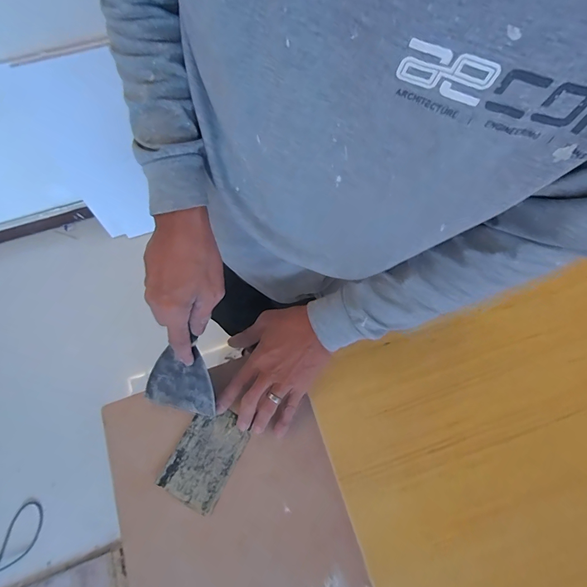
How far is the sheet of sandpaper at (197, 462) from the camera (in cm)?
45.3
